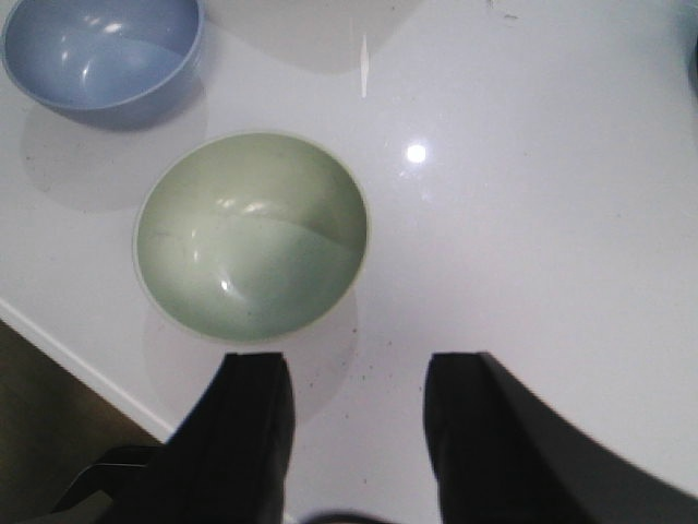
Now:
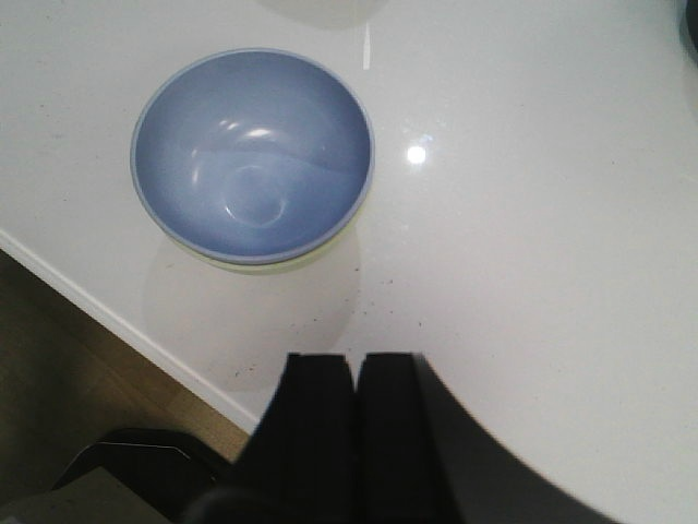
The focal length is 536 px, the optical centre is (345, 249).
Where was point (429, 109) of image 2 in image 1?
[428, 158]
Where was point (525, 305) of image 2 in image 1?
[529, 370]
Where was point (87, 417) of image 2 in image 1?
[87, 436]
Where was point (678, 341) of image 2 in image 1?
[688, 408]
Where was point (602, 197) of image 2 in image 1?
[608, 252]
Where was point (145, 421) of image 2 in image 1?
[145, 440]
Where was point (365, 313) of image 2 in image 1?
[364, 380]
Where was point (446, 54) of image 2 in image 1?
[446, 97]
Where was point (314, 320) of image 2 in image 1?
[311, 387]
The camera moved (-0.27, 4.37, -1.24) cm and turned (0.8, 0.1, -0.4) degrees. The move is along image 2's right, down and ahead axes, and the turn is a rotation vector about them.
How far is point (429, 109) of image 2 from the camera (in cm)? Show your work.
Match in image 1: (428, 158)
Lens distortion: small
Corrected for the turn = (428, 158) rotated by (-0.8, -0.1, 0.4) degrees = (427, 166)
Parallax in y = 166 - 109 = 57 px
Pixels from centre = 166 - 249 = -83 px
Depth = (focal length × move down - pixels from centre × move ahead) / parallax = (536 × 4.37 - (-83) × (-1.24)) / 57 = (2342.32 - 102.92) / 57 = 2239.4 / 57 = 39.3 cm
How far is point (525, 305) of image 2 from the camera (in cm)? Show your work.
Match in image 1: (529, 370)
Lens distortion: small
Corrected for the turn = (529, 370) rotated by (-0.8, -0.1, 0.4) degrees = (528, 379)
Parallax in y = 379 - 305 = 74 px
Pixels from centre = 379 - 249 = 130 px
Depth = (focal length × move down - pixels from centre × move ahead) / parallax = (536 × 4.37 - 130 × (-1.24)) / 74 = (2342.32 - (-161.2)) / 74 = 2503.52 / 74 = 33.8 cm
